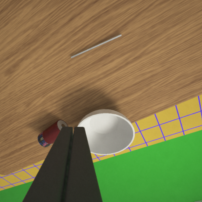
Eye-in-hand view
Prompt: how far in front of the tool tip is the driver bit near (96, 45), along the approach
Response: 17.8 cm or so.

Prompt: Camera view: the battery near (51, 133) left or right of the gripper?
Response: Easy: left.

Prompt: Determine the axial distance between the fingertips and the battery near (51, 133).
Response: Something like 15.8 cm.

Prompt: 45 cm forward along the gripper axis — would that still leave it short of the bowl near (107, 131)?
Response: No

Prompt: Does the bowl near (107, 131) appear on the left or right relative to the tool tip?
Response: Right, no doubt.

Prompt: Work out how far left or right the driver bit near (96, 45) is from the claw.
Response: It's 1.8 cm right.

